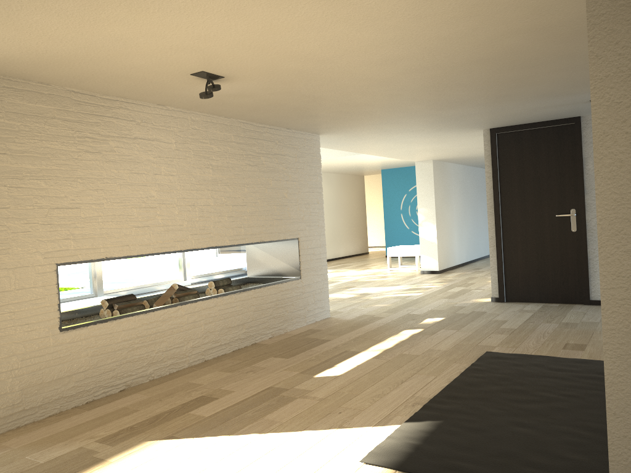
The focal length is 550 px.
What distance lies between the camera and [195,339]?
4.18 m

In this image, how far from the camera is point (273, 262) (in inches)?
220

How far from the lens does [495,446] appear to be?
2.40 m

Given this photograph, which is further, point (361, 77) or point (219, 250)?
point (219, 250)

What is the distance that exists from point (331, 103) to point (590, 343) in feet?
8.79

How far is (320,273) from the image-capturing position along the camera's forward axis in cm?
572

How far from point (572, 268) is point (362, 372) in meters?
3.19

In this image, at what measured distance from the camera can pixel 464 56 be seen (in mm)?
3188

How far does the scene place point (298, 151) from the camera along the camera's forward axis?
5.48 metres

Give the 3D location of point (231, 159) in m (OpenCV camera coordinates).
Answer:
(-0.71, -0.59, 4.61)

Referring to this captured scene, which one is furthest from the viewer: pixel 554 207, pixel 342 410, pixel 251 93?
pixel 554 207

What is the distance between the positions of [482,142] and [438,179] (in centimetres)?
220

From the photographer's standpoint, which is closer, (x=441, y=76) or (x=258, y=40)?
(x=258, y=40)

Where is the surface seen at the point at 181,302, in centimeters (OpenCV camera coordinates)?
(-100, 55, 410)

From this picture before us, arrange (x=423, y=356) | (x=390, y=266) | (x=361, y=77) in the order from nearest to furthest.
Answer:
(x=361, y=77), (x=423, y=356), (x=390, y=266)

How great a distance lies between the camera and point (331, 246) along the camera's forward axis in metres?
13.7

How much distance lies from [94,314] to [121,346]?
72cm

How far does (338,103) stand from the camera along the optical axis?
4278 millimetres

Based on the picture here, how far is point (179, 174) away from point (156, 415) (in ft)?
5.88

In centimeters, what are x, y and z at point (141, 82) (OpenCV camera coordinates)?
(-107, -90, 335)

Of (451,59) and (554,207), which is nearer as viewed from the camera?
(451,59)

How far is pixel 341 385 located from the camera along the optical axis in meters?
3.45

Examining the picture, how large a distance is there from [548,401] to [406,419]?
0.78m
